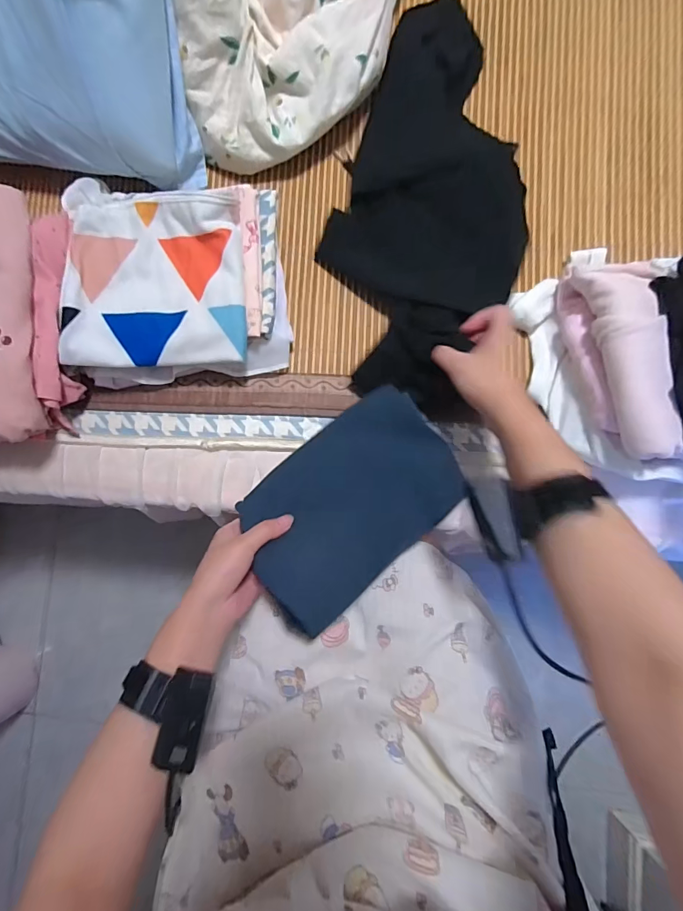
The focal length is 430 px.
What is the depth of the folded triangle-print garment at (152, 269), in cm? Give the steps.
Edges: (62, 279), (244, 281)
Physical span ≈ 20.7 cm
Apparent span = √((244 - 62)² + (281 - 279)²) = 182 px
Depth = focal length × physical span / apparent span = 430 × 20.7 / 182 = 48.9 cm
